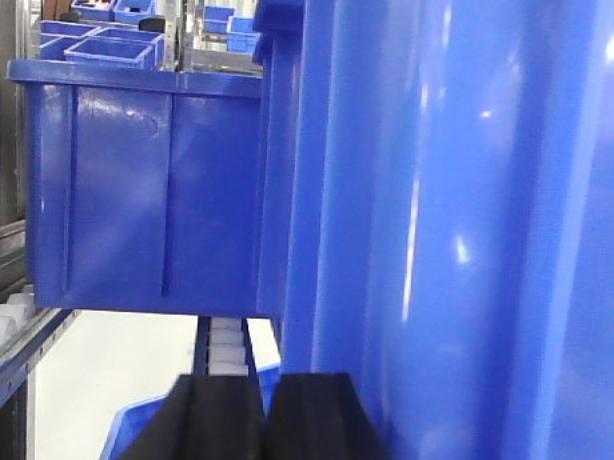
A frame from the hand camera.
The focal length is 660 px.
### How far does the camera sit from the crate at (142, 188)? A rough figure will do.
20 in.

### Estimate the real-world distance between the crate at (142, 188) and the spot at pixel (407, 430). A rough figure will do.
17 in.

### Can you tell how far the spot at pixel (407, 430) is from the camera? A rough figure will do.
5 in.

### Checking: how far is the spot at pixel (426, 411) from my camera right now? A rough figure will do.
5 in.

